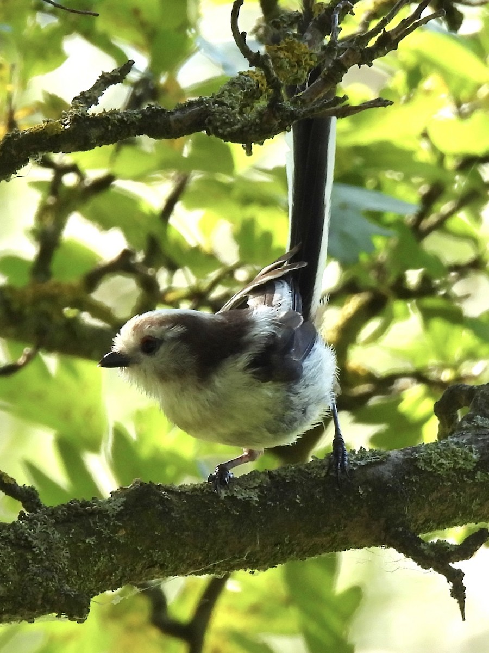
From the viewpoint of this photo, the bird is 294 millimeters away.
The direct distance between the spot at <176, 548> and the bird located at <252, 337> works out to 75 millimeters.
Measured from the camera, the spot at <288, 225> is 307 millimeters away.
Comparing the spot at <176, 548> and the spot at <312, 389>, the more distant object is the spot at <312, 389>.
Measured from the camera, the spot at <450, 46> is 282 millimeters away.
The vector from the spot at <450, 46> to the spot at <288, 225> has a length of 64 millimeters.
